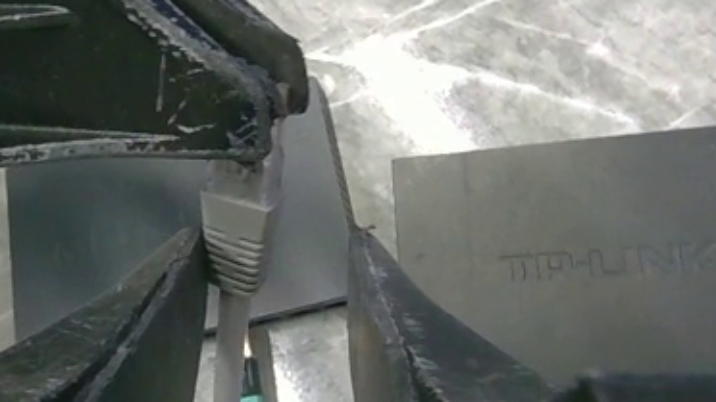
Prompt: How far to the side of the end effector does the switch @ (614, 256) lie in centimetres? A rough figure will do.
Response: Right by 12 centimetres

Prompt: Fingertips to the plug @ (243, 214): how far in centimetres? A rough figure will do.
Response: 2 centimetres

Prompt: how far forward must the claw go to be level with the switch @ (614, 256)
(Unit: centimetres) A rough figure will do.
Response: 7 centimetres

